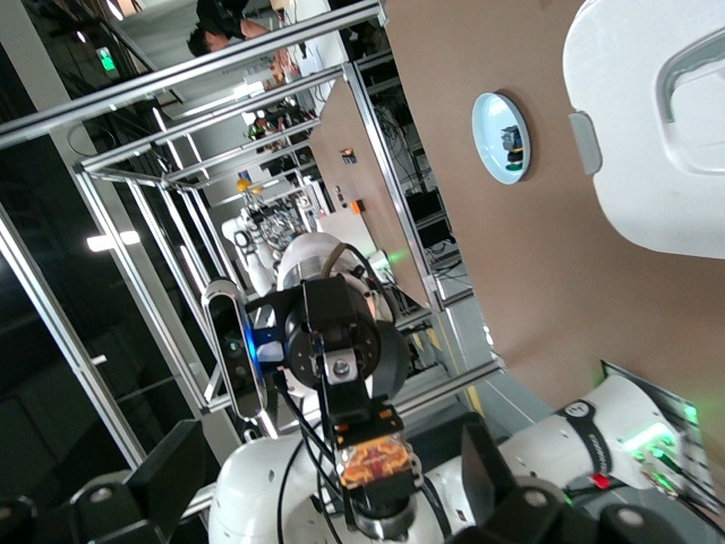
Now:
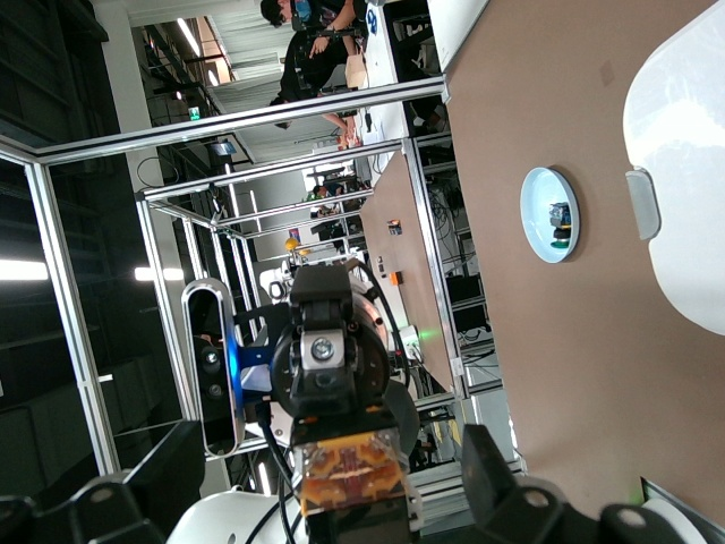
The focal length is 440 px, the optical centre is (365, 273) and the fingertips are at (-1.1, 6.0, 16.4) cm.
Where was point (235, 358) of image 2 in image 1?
[252, 344]
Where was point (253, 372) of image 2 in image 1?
[265, 347]
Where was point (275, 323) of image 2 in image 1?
[280, 309]
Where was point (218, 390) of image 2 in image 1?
[242, 370]
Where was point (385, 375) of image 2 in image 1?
[378, 344]
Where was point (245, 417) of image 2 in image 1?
[265, 385]
